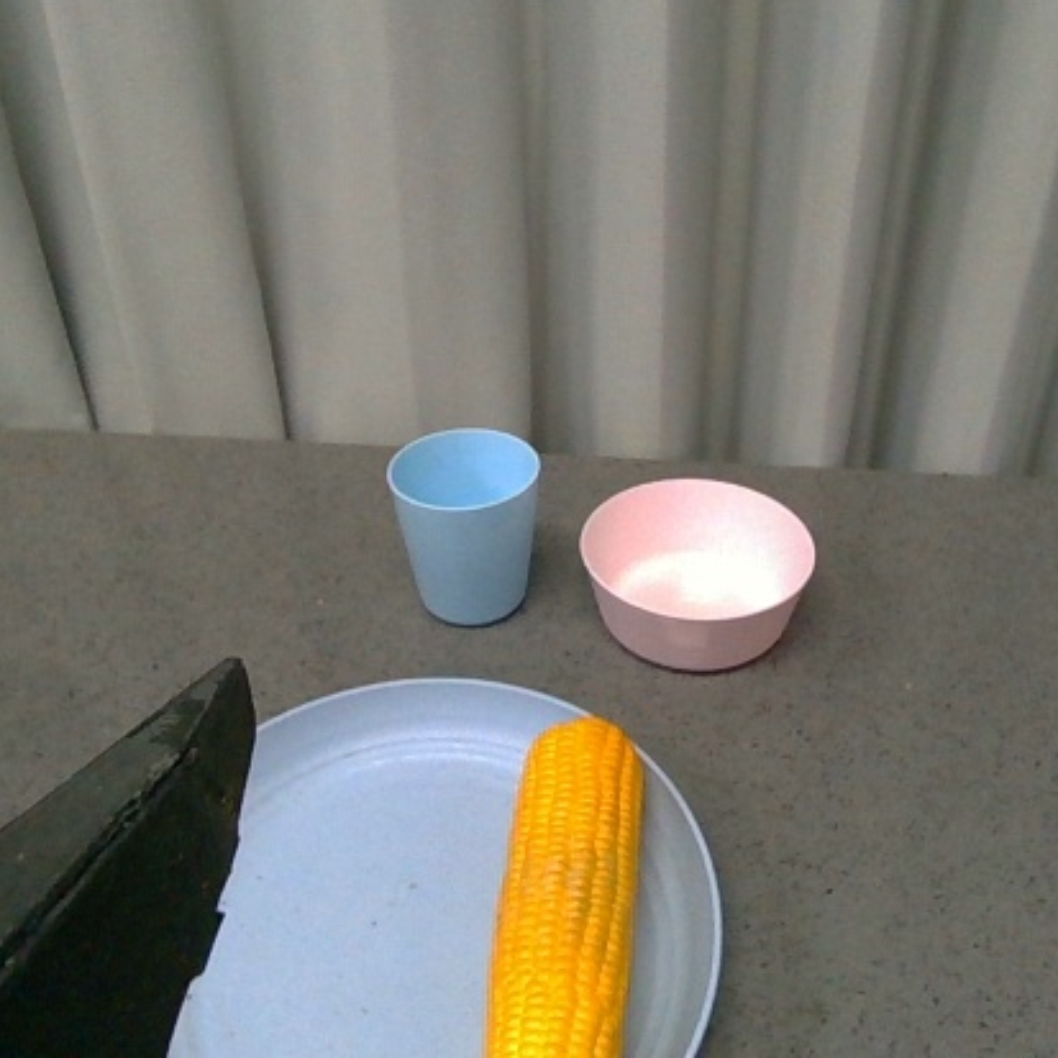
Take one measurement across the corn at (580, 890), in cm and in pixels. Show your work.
Actual size ~ 4.6 cm
Edges: (503, 884), (636, 895)
Apparent size = sqrt((636 - 503)**2 + (895 - 884)**2) = 133 px
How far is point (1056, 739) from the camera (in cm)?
46.6
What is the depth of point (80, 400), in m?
0.731
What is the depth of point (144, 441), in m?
0.711
